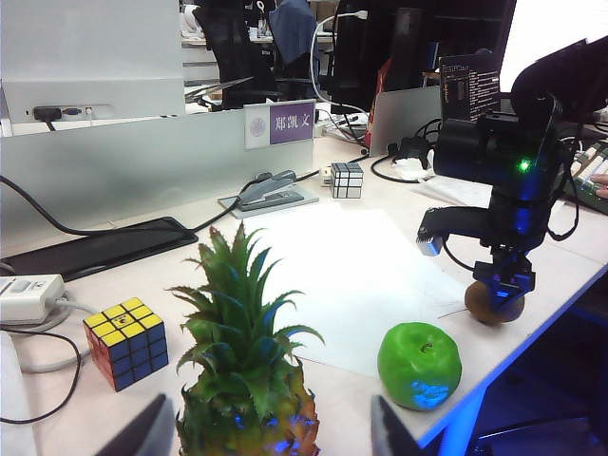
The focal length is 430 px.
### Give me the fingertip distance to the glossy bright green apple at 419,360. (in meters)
0.34 m

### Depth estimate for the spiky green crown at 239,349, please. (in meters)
0.27 m

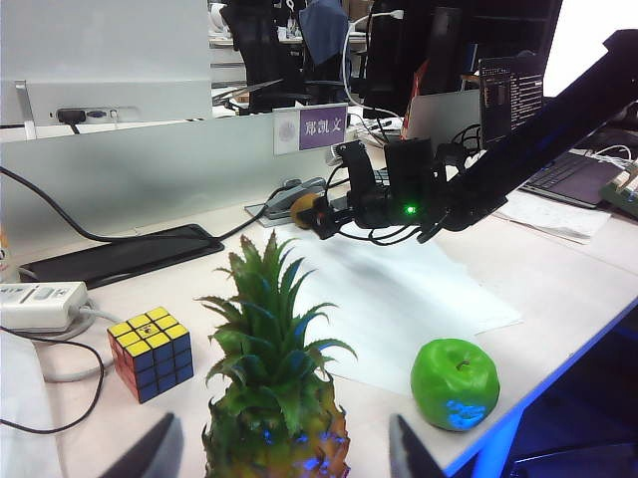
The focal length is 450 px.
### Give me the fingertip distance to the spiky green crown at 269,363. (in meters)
0.18 m

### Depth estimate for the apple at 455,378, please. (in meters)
0.40 m

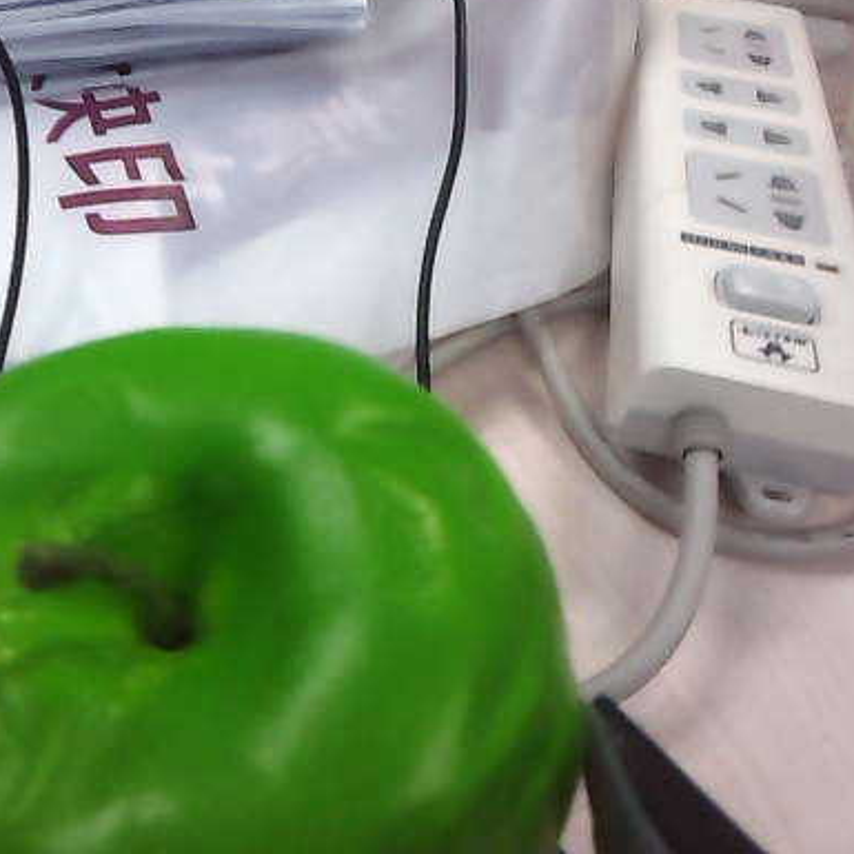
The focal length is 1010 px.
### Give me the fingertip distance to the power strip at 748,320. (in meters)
0.18 m

